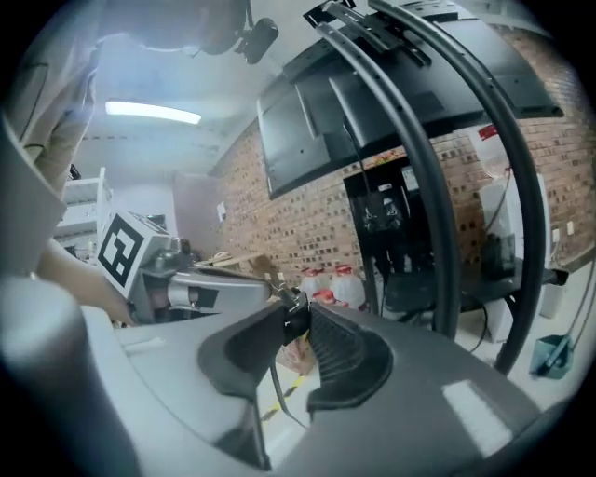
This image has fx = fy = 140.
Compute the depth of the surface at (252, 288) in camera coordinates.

13.5cm

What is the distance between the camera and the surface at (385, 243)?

56.2cm

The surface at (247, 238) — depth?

182.0cm

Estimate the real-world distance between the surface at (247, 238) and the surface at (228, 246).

58.7cm

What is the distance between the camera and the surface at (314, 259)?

126.0cm

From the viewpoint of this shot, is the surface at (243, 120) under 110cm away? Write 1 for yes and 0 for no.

0

